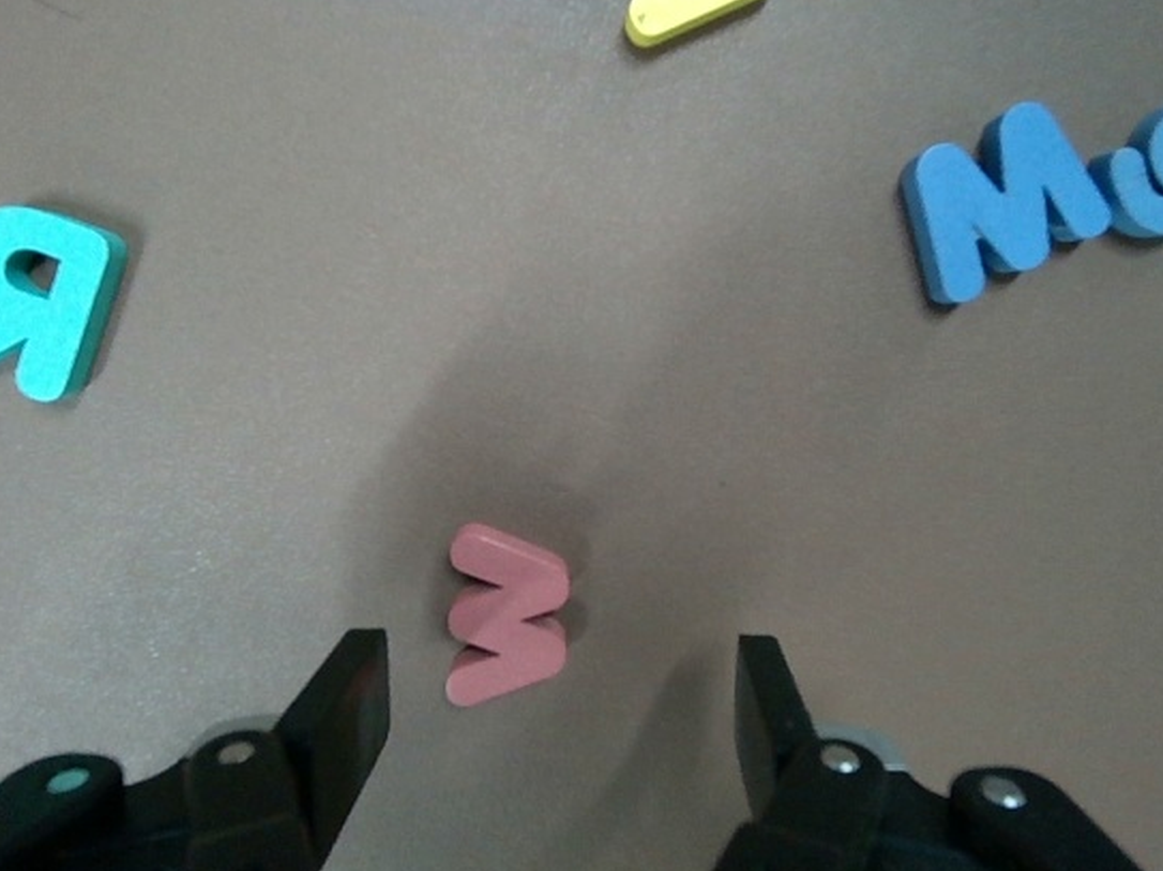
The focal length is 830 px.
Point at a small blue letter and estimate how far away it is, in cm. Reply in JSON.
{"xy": [56, 326], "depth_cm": 15.5}
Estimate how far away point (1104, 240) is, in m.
0.18
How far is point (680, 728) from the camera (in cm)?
17.9
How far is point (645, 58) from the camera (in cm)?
16.6
